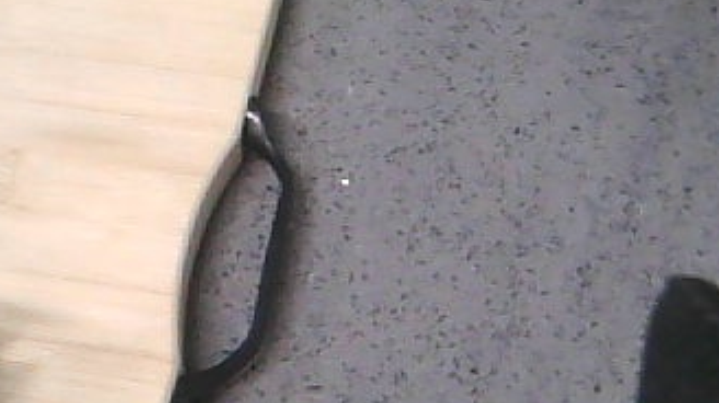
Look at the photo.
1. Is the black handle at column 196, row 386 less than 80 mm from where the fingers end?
No
